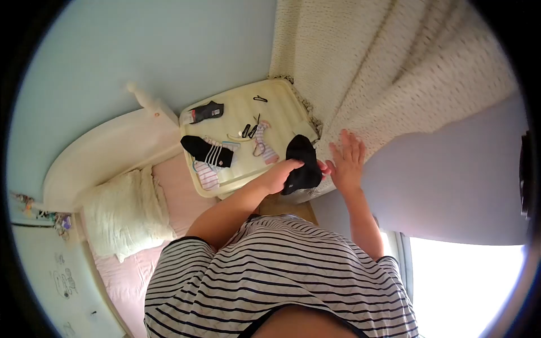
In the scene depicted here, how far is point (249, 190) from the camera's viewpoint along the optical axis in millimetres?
353

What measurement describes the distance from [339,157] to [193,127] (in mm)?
618

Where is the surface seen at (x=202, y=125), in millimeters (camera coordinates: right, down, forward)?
(-298, -218, 709)

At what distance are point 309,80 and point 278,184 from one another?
45.5 centimetres

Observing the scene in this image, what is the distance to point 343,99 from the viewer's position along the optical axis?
1.209ft

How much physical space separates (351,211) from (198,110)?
0.727 metres

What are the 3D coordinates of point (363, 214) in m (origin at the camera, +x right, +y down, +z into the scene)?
(0.223, 0.095, 0.363)

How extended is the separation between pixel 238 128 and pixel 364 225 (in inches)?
23.51

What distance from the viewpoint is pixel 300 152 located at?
333mm

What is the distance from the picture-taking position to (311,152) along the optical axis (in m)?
0.330

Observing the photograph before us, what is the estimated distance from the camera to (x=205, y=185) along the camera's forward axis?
666mm

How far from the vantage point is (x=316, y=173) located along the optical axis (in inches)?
13.68

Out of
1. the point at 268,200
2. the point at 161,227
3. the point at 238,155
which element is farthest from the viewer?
the point at 268,200

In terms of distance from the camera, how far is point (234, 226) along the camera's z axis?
0.363m

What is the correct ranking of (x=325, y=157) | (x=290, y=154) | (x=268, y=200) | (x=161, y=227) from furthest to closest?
(x=268, y=200), (x=161, y=227), (x=325, y=157), (x=290, y=154)

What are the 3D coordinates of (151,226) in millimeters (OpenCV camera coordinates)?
(-661, 291, 767)

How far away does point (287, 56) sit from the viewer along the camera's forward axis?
0.587 metres

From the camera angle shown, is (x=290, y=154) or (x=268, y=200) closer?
(x=290, y=154)

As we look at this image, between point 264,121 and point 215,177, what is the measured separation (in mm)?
302

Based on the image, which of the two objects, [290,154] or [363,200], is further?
[363,200]

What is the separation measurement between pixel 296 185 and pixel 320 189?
277 mm

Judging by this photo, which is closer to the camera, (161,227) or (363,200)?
(363,200)

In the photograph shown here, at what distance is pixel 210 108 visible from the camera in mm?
708
